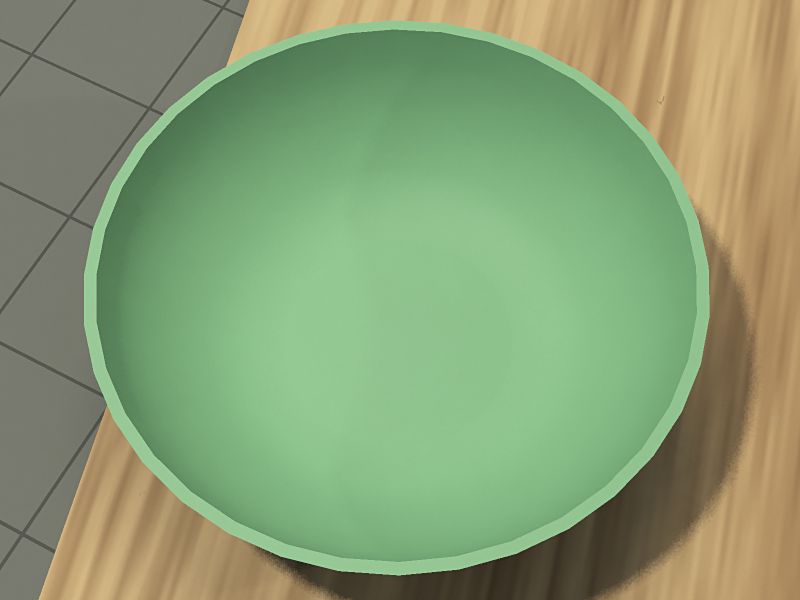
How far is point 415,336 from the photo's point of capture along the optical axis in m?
0.392

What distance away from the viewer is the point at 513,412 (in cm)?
38.1

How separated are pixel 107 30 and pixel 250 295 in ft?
0.343

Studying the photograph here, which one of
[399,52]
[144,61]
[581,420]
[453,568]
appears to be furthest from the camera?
[144,61]

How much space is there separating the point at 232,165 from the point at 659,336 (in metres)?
0.121

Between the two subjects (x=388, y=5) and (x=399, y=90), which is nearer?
(x=399, y=90)

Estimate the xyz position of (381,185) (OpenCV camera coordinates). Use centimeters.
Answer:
(-0.5, -3.1, 40.9)

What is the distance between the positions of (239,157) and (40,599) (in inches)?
4.88

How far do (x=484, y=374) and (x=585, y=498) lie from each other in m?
0.061

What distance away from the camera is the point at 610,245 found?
1.270ft

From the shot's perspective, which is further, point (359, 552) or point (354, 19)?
point (354, 19)

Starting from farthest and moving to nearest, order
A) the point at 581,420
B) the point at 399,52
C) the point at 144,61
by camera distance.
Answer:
1. the point at 144,61
2. the point at 399,52
3. the point at 581,420

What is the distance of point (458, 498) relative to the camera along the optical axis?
1.199 feet

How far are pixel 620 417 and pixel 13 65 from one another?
20.9 cm

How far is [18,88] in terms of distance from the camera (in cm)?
43.6

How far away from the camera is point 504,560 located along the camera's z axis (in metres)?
0.368

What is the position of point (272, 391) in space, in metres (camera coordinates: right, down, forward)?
(-0.033, 0.024, 0.385)

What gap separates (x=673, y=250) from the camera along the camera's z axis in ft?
1.208

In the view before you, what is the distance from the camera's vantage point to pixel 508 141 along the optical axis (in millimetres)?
401

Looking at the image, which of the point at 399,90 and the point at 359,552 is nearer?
the point at 359,552

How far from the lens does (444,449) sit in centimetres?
37.7

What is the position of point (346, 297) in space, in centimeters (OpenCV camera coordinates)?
(-1.4, -0.1, 39.7)

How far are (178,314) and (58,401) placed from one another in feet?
0.133
